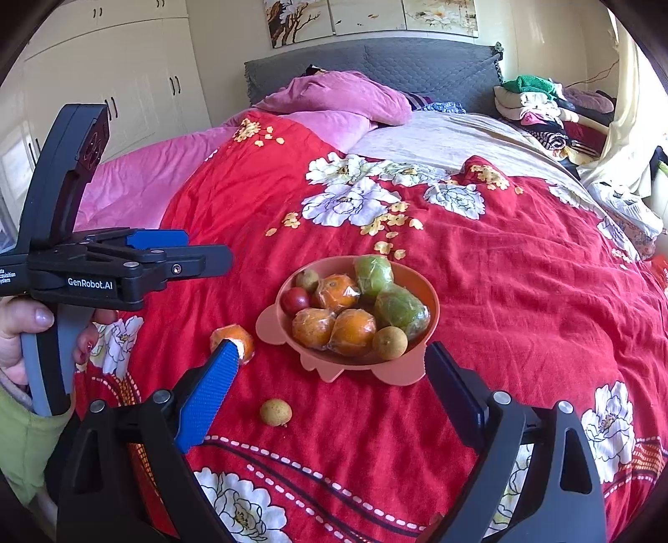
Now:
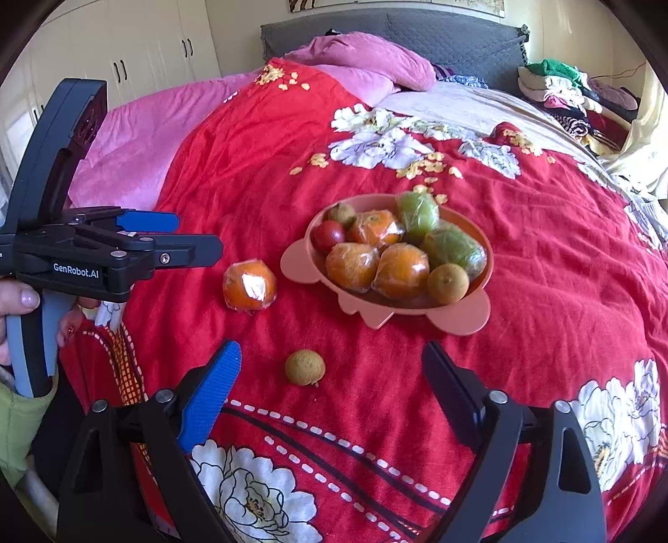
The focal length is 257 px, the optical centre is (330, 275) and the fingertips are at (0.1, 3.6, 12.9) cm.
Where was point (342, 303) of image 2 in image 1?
[303, 362]
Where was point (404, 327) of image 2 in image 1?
[355, 379]
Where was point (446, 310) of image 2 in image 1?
[388, 366]
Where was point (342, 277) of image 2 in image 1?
[304, 339]
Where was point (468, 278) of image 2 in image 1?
[407, 338]
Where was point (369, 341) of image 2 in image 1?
[326, 390]
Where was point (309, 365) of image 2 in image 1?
[277, 411]
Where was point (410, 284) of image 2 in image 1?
[358, 345]
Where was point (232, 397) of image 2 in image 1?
[221, 435]
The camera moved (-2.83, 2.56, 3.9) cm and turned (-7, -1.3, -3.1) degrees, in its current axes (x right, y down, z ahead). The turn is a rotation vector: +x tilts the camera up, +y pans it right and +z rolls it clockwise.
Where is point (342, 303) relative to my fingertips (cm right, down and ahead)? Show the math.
Same point in image 1: (303, 362)
Lens distortion: small
Corrected for the turn = (303, 362) rotated by (7, 1.3, 3.1) degrees = (306, 327)
Parallax in x = 306 - 342 = -36 px
Pixels from centre = 306 - 330 = -24 px
Depth = (focal length × move right - pixels from centre × move ahead) / parallax = (257 × (-2.83) - (-24) × 3.9) / (-36) = (-727.31 - (-93.6)) / (-36) = -633.71 / (-36) = 17.6 cm
Right of the camera = (x - centre x) × depth / focal length = (342 - 330) × 17.6 / 257 = 0.8 cm
Down from the camera = (y - centre y) × depth / focal length = (303 - 275) × 17.6 / 257 = 1.9 cm
From the fingertips = (right, down, depth) - fingertips = (0.8, 1.9, 17.6) - (0.1, 3.6, 12.9) = (0.7, -1.7, 4.7) cm
Is that point where the fingertips would close? no
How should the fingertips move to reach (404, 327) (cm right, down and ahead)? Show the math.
Same point in image 1: (355, 379)
Lens distortion: small
Corrected for the turn = (355, 379) rotated by (7, 1.3, 3.1) degrees = (355, 345)
Parallax in x = 355 - 404 = -49 px
Pixels from centre = 355 - 330 = 25 px
Depth = (focal length × move right - pixels from centre × move ahead) / parallax = (257 × (-2.83) - 25 × 3.9) / (-49) = (-727.31 - 97.5) / (-49) = -824.81 / (-49) = 16.8 cm
Right of the camera ≈ 5.1 cm
Down from the camera ≈ 3.5 cm
From the fingertips = (right, down, depth) - fingertips = (5.1, 3.5, 16.8) - (0.1, 3.6, 12.9) = (5.0, -0.1, 3.9) cm
Is that point where the fingertips would close? no
